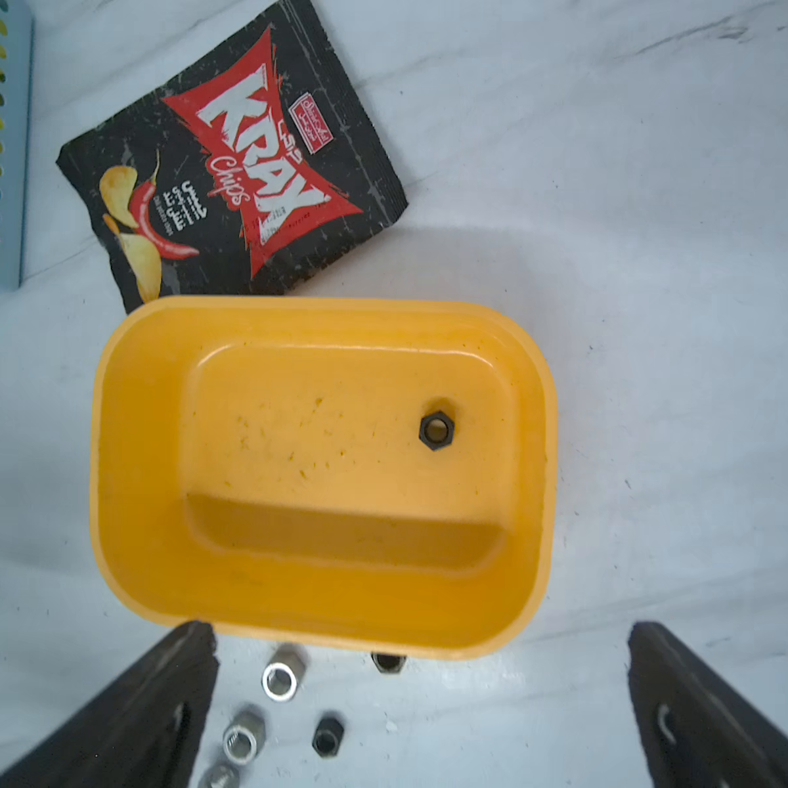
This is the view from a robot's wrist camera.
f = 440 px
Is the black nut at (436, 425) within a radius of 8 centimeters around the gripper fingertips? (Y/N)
N.
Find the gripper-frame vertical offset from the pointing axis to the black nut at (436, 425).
5.2 centimeters down.
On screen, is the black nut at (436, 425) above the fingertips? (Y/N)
Y.
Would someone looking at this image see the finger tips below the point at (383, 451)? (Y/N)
Y.
